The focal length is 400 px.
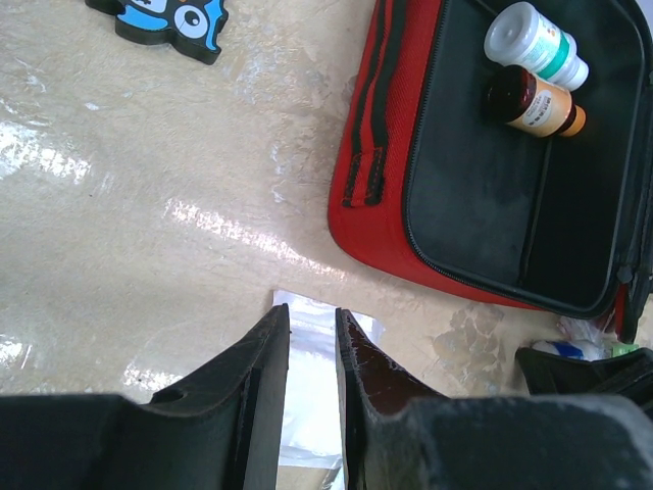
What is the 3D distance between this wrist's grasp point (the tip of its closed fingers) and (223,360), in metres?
0.06

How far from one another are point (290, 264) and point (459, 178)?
6.68 inches

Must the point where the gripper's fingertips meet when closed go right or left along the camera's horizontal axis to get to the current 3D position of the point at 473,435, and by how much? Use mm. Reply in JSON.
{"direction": "right", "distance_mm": 19}

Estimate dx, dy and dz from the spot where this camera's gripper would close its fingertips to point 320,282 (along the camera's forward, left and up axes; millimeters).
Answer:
(132, 0, 1)

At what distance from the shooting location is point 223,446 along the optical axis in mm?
62

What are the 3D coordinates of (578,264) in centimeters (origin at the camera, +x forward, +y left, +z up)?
(33.5, -20.8, -1.4)

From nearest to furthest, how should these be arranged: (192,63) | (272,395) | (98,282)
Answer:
(272,395), (98,282), (192,63)

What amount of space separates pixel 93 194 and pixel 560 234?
0.36 meters

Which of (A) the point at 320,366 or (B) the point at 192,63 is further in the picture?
(A) the point at 320,366

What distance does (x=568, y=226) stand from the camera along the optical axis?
13.81 inches

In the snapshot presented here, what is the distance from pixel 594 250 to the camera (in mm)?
327

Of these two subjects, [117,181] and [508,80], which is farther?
[508,80]

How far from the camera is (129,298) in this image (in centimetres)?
22.2

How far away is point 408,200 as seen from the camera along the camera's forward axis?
0.678 ft

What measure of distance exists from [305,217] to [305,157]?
0.04 m

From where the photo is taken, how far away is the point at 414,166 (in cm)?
20.9

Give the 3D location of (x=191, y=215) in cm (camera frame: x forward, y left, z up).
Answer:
(23.7, 8.5, 1.9)

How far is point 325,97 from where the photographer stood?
27.9cm

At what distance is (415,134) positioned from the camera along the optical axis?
0.21m

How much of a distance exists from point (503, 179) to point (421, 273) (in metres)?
0.18

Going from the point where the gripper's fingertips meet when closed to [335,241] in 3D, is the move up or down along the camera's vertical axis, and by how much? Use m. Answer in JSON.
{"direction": "up", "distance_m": 0.029}

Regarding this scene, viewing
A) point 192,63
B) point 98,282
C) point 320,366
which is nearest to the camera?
point 98,282

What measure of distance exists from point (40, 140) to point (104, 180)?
0.111 feet

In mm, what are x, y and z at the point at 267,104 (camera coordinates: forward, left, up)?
(258, 43, 93)

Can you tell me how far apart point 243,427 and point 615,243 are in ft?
1.13

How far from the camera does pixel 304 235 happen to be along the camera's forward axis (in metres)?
0.27

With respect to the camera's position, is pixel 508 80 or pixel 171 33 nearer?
pixel 171 33
